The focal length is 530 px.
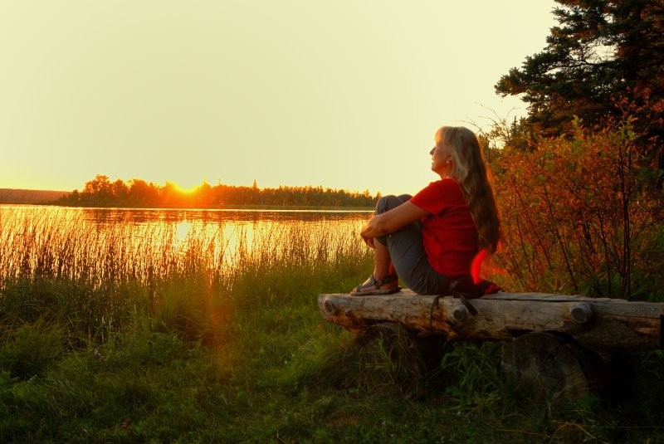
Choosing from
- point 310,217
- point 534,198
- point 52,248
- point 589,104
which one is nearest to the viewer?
point 534,198

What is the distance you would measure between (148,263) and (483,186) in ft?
17.9

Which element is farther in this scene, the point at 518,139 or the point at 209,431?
the point at 518,139

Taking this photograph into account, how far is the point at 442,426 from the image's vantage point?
2.91 meters

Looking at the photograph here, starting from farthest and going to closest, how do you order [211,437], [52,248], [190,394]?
1. [52,248]
2. [190,394]
3. [211,437]

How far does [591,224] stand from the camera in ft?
14.0

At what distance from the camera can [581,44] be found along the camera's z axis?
1284 cm

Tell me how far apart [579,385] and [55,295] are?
18.4 ft

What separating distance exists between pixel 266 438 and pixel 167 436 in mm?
651

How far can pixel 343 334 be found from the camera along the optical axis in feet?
13.7

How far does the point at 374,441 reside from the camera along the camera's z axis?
2871 mm

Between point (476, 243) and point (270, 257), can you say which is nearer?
point (476, 243)

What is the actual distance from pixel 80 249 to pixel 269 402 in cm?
499

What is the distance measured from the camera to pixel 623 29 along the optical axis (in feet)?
39.8

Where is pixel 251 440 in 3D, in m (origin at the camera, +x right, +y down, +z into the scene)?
(-0.47, 1.28, 3.10)

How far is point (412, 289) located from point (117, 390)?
2208 millimetres

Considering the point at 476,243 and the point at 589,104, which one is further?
the point at 589,104

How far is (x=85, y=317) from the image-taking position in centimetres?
583

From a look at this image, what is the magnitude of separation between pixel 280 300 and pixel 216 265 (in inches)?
53.3

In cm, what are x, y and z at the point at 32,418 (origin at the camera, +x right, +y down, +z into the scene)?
(-195, 128, 345)

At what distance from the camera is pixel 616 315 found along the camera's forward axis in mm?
2764

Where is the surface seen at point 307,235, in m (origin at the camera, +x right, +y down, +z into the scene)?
(-0.46, 0.25, 9.86)

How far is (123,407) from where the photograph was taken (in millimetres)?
3635
